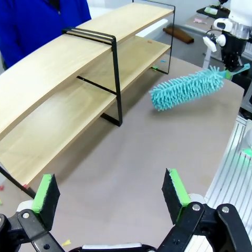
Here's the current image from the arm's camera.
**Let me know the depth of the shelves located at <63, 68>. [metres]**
0.418 m

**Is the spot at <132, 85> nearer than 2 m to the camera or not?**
yes

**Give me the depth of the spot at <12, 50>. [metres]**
0.695 m

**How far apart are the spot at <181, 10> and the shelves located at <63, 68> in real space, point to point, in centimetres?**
328.9 cm

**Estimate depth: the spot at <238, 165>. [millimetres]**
771 mm

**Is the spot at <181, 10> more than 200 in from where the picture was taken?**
no

